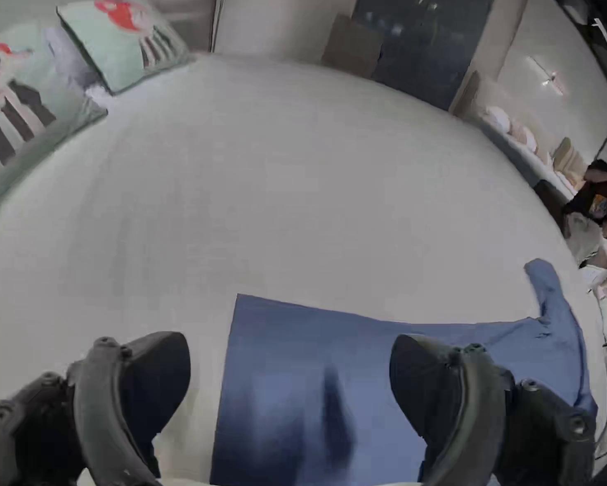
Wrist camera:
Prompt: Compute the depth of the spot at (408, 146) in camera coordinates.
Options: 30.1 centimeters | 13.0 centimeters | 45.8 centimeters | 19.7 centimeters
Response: 45.8 centimeters

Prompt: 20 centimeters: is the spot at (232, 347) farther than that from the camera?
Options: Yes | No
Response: No

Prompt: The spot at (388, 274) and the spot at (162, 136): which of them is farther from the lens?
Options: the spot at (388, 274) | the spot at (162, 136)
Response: the spot at (162, 136)

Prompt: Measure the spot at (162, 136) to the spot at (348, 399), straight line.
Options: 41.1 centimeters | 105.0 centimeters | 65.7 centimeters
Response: 41.1 centimeters

